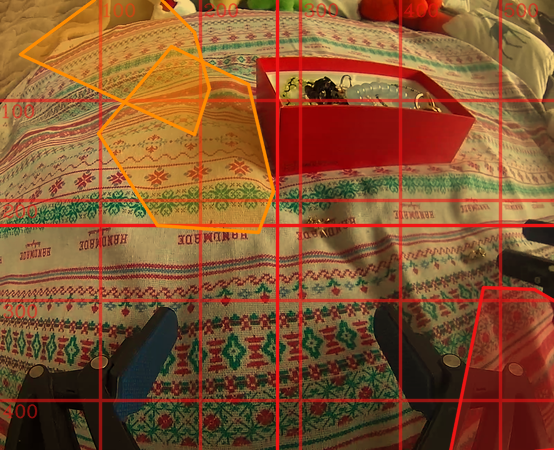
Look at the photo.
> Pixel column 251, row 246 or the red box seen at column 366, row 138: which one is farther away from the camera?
The red box seen at column 366, row 138 is deeper.
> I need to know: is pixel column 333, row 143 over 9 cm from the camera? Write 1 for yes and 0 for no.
1
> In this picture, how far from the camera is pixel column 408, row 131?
Roughly 16.7 cm from the viewpoint.
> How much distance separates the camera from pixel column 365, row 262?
Somewhere near 14.5 cm.
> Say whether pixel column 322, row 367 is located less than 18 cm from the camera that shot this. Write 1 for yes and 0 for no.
1
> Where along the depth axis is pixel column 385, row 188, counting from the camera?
17.3 cm.
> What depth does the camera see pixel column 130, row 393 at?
Looks like 6.1 cm.
